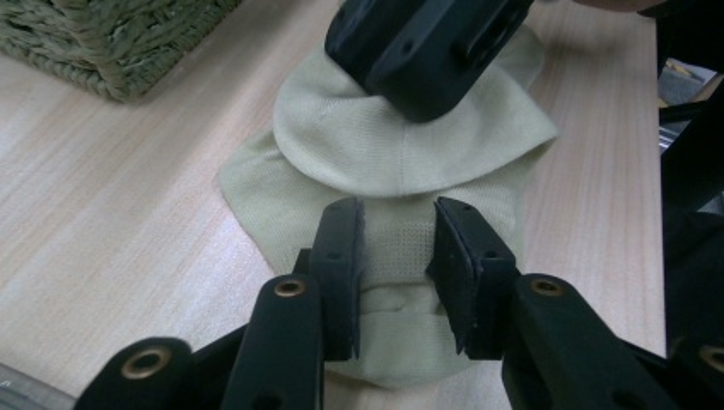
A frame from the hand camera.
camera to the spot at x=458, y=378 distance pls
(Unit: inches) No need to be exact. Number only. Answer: 4
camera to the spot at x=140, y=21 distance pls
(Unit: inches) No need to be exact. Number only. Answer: 5
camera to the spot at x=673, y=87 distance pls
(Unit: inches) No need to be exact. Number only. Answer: 45
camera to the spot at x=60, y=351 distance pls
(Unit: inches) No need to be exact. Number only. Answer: 4
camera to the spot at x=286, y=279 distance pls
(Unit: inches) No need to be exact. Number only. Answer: 3
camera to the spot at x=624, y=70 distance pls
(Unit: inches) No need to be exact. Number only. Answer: 8
